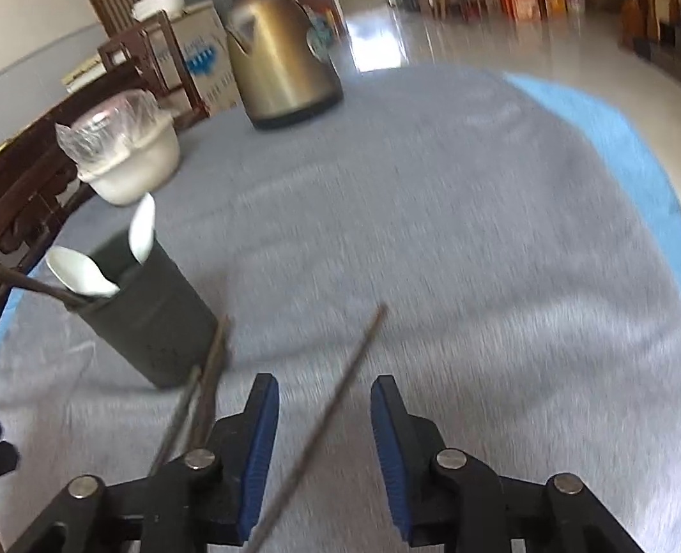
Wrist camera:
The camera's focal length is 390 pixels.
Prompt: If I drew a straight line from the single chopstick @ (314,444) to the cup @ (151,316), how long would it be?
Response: 5.2 inches.

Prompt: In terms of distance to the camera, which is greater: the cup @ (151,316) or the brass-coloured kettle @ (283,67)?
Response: The brass-coloured kettle.

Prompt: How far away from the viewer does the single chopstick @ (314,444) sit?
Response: 8.5 inches.

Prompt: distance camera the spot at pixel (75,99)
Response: 25.8 inches.

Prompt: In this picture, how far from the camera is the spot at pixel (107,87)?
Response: 29.6 inches.

